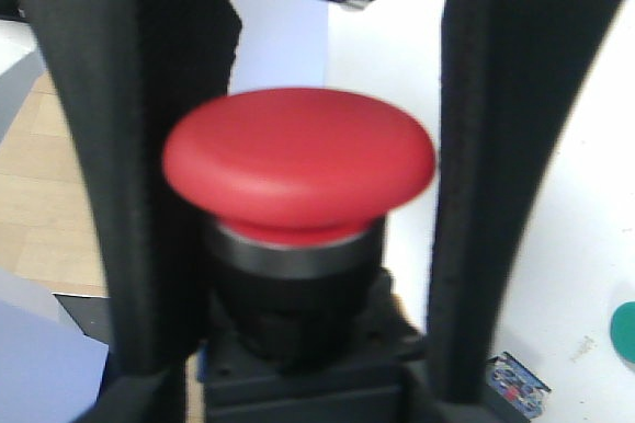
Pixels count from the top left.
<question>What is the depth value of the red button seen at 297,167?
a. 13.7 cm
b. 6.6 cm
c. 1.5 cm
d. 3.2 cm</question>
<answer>b</answer>
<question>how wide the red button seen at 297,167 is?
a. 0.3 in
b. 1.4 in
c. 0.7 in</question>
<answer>b</answer>
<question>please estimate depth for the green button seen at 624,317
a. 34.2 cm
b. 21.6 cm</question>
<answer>a</answer>
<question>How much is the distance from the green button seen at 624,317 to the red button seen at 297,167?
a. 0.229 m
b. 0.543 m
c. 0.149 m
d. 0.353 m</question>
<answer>d</answer>
